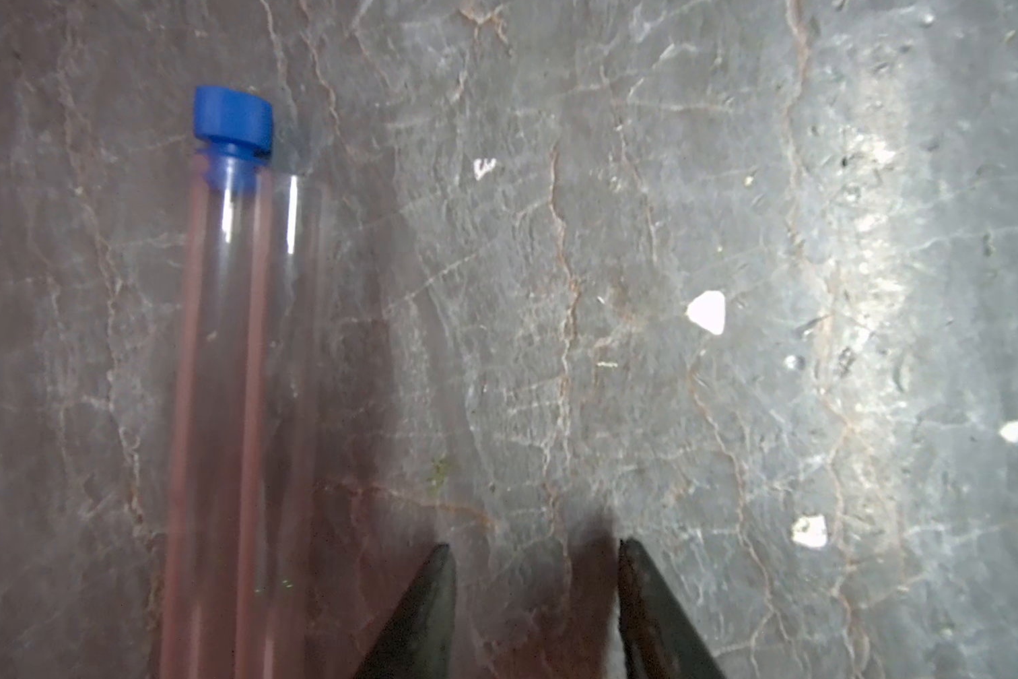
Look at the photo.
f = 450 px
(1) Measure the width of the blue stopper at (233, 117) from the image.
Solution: 0.011 m.
